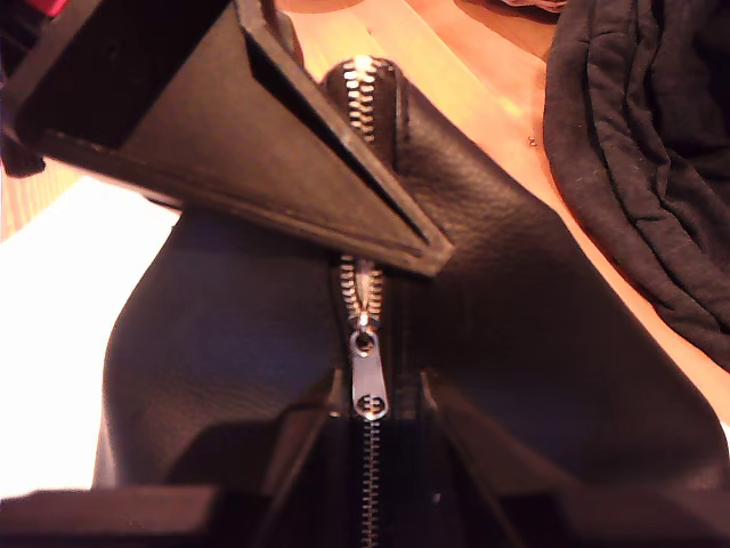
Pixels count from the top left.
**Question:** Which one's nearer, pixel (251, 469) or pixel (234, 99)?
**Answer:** pixel (251, 469)

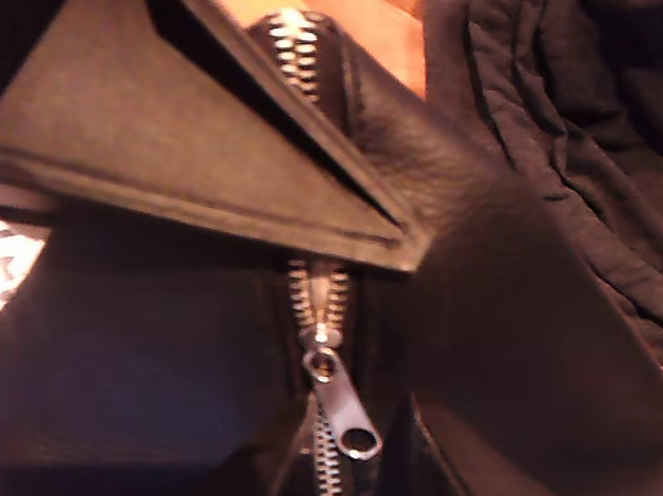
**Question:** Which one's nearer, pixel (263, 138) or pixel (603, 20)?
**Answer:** pixel (263, 138)

